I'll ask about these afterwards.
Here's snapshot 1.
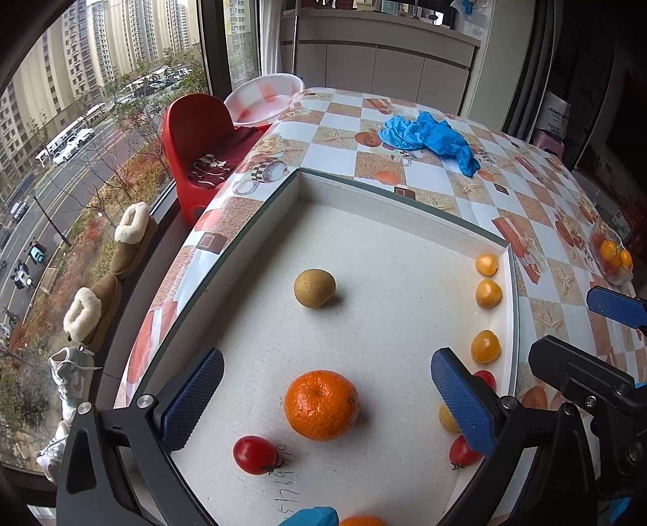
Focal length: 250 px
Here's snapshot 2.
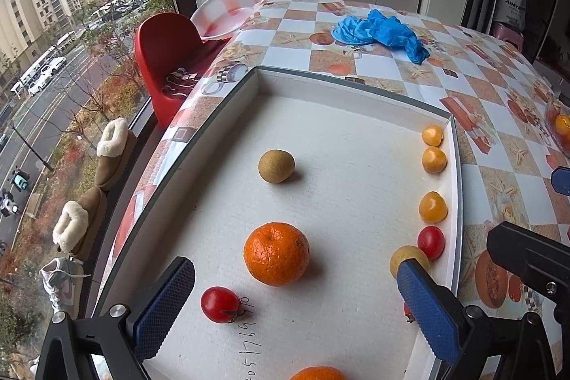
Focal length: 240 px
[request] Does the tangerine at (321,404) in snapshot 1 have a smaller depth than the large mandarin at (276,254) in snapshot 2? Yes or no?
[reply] Yes
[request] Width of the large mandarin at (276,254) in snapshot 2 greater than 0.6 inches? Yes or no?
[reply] Yes
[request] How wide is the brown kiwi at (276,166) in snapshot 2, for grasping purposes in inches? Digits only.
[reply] 1.1
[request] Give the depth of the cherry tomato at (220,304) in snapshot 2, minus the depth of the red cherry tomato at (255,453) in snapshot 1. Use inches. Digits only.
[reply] 1.0
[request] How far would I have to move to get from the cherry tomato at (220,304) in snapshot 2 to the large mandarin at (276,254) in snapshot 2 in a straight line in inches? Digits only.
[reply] 1.8
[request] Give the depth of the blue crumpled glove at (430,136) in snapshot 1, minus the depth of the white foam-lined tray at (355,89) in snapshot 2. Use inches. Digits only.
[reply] 3.5
